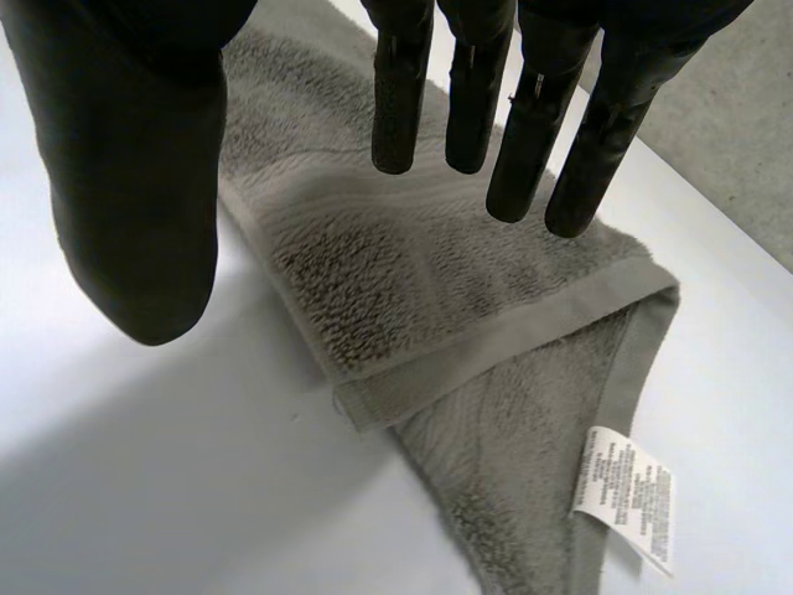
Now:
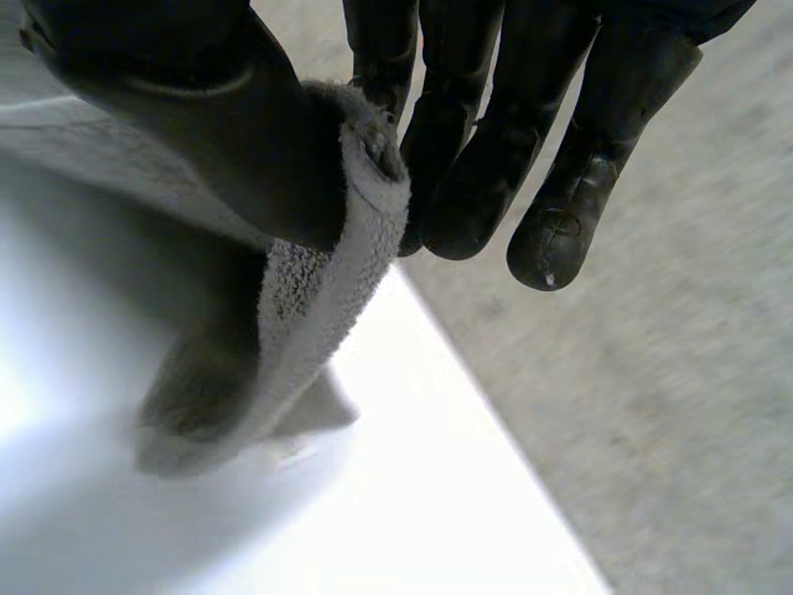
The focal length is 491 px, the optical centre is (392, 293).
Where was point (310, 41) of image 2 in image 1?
out of view
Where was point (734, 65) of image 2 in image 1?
out of view
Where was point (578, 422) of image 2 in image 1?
[766, 143]
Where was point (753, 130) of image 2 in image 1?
out of view
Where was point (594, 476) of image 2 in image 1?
[791, 194]
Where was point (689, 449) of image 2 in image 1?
out of view
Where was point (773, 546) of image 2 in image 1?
out of view
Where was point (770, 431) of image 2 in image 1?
out of view
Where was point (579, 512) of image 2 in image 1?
[776, 235]
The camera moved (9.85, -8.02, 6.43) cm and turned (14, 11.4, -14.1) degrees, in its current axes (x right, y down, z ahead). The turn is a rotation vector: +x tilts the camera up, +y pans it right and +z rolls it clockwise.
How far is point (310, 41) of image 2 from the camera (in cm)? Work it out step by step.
Same point in image 1: out of view, so can't triangulate
Depth ~ 70.1 cm
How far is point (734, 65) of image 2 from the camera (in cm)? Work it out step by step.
Same point in image 1: out of view, so can't triangulate
Depth ~ 47.1 cm
